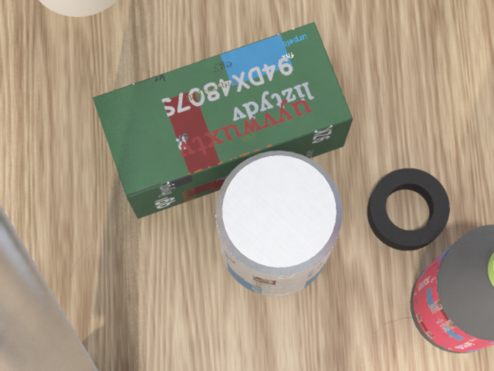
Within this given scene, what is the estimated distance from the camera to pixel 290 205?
62.1 centimetres

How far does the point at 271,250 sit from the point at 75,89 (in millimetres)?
219

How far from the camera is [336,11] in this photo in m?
0.764

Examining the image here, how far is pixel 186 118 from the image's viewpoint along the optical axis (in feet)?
2.212

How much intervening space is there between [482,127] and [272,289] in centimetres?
19.4

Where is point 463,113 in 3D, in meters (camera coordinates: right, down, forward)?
(0.151, -0.050, 0.747)

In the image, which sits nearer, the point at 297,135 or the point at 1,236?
the point at 1,236

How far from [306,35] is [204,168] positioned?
11.0 centimetres

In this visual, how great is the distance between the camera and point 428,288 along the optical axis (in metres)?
0.643

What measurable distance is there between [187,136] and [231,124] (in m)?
0.029

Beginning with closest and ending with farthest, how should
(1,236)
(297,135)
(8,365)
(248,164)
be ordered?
(1,236), (8,365), (248,164), (297,135)

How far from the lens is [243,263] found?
617mm

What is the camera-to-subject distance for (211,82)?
26.75 inches

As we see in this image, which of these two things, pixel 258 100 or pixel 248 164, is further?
pixel 258 100

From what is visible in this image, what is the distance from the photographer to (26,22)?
76.2 centimetres

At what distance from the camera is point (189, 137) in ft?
2.203

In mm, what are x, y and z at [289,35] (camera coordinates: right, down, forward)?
(27, -96, 686)

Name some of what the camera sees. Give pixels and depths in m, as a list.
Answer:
- can (277,222): 0.618 m
